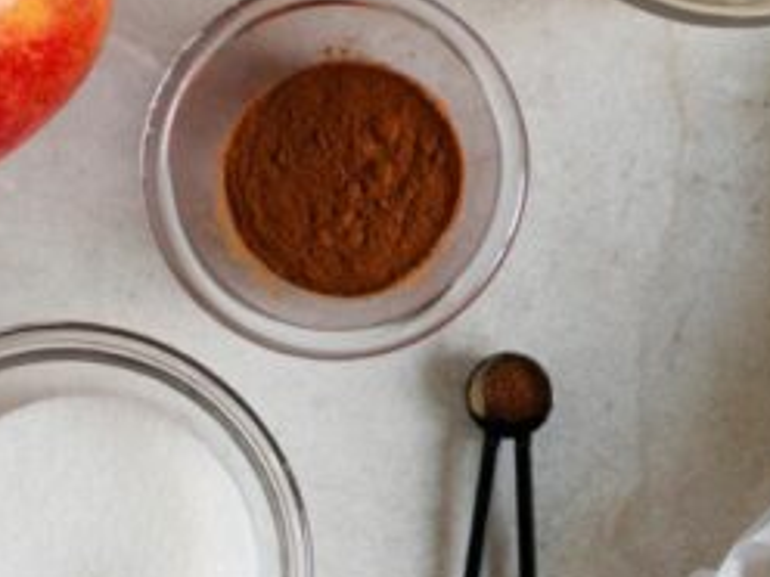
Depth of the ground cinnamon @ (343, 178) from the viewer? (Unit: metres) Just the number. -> 0.534
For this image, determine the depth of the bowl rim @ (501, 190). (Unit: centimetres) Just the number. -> 54.5
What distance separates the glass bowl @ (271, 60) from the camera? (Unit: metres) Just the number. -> 0.548
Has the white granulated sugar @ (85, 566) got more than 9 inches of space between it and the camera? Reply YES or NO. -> YES.
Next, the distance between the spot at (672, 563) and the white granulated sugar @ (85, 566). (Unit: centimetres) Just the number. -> 11.7
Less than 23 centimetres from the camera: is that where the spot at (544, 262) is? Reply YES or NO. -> NO.
